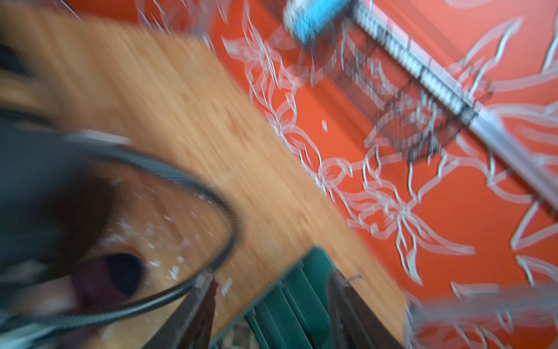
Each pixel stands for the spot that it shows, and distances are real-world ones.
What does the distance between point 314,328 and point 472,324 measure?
44.6 centimetres

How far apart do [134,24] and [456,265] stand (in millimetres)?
1163

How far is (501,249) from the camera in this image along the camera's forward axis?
0.446 meters

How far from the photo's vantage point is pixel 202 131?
511 millimetres

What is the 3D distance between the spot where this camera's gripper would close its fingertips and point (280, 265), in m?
0.350

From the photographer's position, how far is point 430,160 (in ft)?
1.573

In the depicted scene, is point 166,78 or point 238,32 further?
point 238,32

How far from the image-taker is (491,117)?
389 millimetres

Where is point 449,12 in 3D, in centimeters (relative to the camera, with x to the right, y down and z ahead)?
(34.9, -29.0, 38.4)

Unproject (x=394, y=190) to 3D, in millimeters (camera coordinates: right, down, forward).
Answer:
(339, 55, 548)

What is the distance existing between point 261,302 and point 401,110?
20.06 inches

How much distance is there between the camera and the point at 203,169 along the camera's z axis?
0.446 m

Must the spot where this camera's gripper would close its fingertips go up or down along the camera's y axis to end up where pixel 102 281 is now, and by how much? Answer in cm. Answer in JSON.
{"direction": "down", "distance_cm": 8.7}

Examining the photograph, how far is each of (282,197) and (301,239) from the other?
11.1 cm

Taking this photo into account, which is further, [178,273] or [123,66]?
[123,66]

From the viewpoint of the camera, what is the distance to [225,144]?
52.6 cm

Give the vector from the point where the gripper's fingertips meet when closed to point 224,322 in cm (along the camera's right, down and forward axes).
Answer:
(-7.5, 17.7, 21.5)

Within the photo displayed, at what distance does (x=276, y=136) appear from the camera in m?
0.676

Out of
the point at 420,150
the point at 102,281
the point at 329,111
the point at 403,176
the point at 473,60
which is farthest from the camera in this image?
the point at 329,111

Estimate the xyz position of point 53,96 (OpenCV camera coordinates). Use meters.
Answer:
(-0.408, -0.126, 0.362)

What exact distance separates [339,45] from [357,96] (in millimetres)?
136

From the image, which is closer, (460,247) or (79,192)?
(79,192)

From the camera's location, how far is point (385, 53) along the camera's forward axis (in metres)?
0.468

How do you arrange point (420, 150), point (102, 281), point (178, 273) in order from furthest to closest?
point (420, 150) > point (178, 273) > point (102, 281)

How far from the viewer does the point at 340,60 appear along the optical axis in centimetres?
53.5

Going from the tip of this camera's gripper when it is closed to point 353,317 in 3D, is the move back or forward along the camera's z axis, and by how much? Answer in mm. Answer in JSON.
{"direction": "back", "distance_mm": 27}

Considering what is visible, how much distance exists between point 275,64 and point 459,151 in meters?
0.552
